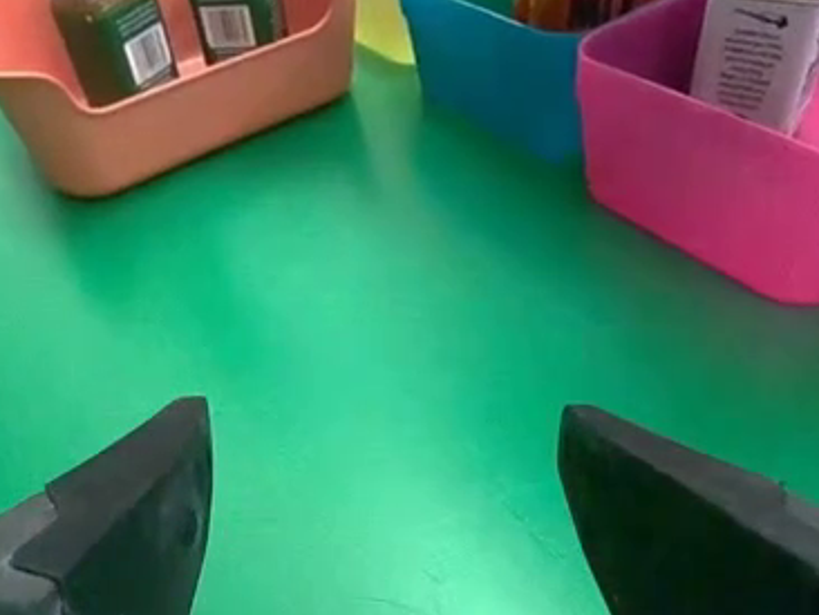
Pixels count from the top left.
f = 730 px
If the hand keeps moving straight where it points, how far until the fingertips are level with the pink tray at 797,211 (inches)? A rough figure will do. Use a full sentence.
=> Ignoring sideways offset, the pink tray at 797,211 is ahead of the fingertips along the gripper's axis by 5in.
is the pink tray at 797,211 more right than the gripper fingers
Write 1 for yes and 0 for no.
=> 1
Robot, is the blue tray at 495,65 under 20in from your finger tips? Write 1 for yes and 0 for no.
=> 1
